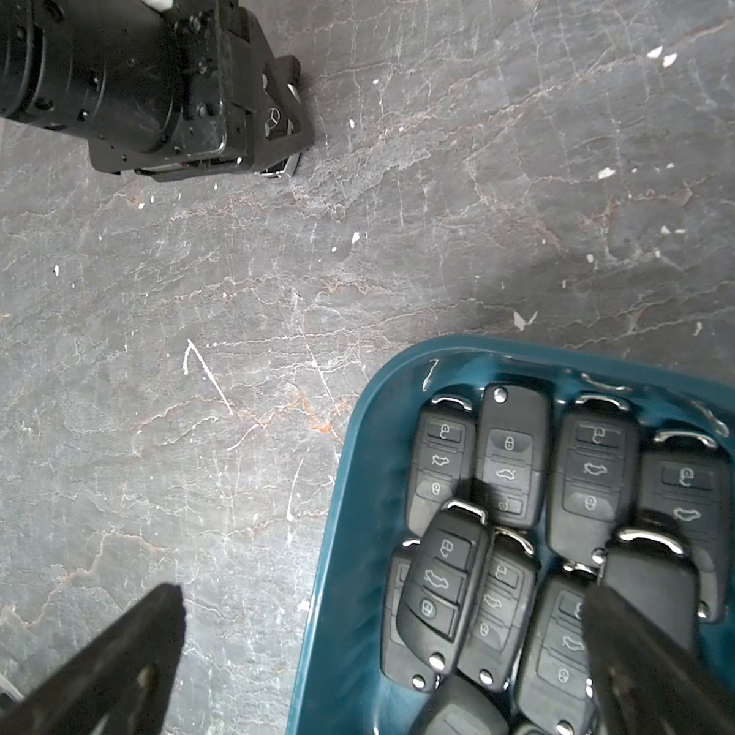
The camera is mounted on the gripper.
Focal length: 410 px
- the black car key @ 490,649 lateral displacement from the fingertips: 4.7 cm to the right
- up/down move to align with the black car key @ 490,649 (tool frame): 10.7 cm down
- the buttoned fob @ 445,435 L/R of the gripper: right
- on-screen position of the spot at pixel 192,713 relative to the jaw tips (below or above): below
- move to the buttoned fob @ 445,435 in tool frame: 2.6 cm to the right / 3.1 cm down / 10.7 cm forward
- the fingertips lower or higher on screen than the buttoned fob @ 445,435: lower
